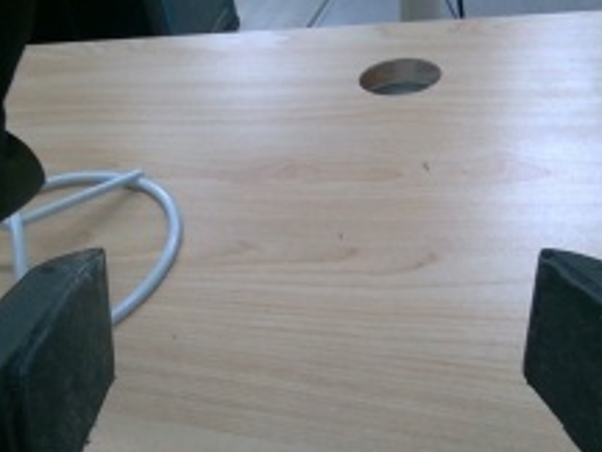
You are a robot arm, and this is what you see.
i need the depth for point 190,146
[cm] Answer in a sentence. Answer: From the viewpoint of this photo, point 190,146 is 34.9 cm away.
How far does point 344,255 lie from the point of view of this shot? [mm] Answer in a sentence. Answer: From the lens, point 344,255 is about 259 mm away.
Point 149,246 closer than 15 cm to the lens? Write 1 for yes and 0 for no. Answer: 0
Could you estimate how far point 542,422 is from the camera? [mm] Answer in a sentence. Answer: Point 542,422 sits 188 mm from the camera.
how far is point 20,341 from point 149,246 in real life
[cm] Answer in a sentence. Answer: The 3D distance between point 149,246 and point 20,341 comes to 21.7 cm.
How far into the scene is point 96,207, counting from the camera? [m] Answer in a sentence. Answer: In camera coordinates, point 96,207 has a depth of 0.315 m.
